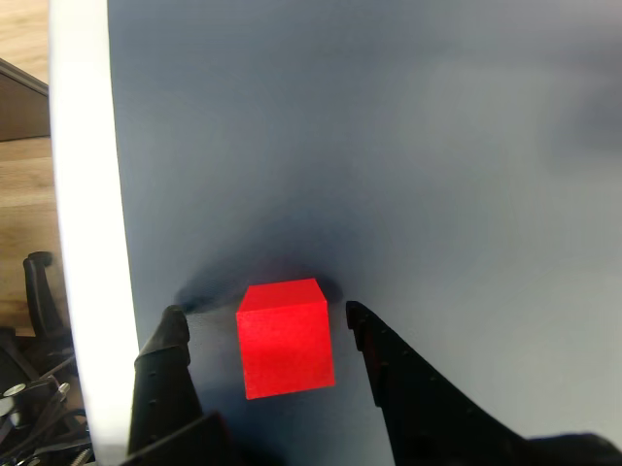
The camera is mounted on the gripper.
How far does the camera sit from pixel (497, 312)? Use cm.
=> 15 centimeters
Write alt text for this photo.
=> A robot gripper's two black fingers are on either side of a red cube above a grey surface with a white edge.
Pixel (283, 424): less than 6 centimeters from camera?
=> no
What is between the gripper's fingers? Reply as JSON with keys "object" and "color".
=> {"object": "cube", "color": "red"}
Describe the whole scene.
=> Two black gripper fingers reach in from the bottom, with a red cube between them, over a plain grey surface with soft shadows. A white edge runs down the left side of the surface. Beyond it are a light wooden floor and some black and metallic parts that look like part of a chair.
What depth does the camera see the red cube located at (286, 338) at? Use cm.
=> 10 centimeters
